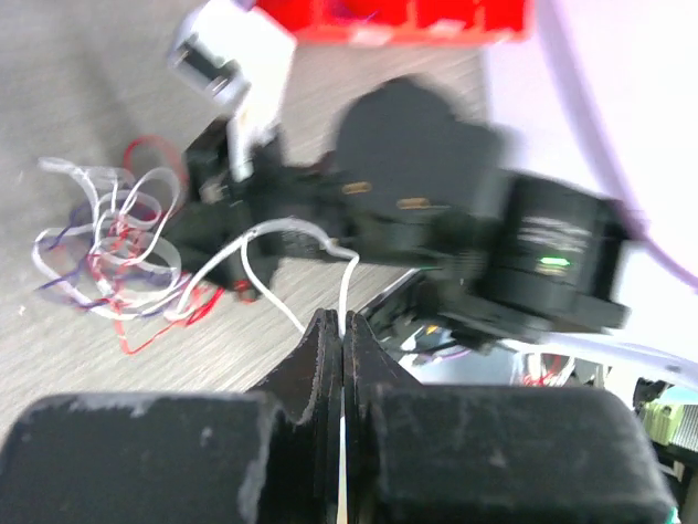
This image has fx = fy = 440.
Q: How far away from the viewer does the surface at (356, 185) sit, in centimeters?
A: ~16.1 cm
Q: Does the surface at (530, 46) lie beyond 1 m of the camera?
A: no
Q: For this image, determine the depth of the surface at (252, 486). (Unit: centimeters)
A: ~3.0 cm
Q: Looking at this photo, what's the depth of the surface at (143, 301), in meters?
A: ~0.333 m
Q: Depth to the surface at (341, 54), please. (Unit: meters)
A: ~0.440 m
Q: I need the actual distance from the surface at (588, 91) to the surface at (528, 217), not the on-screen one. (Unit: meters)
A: ~0.509 m
